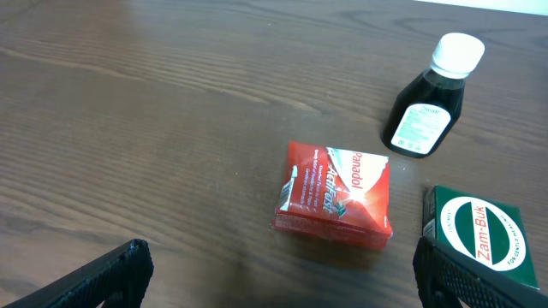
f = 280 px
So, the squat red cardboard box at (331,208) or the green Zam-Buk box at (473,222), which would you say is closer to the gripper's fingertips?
The squat red cardboard box.

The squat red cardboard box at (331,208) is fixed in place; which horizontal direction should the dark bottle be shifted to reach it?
Left.

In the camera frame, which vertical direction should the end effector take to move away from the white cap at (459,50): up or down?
Down.

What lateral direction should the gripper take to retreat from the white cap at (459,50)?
Left.

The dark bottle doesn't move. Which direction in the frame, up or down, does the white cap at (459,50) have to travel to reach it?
Down.

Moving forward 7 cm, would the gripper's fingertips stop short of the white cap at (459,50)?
Yes.

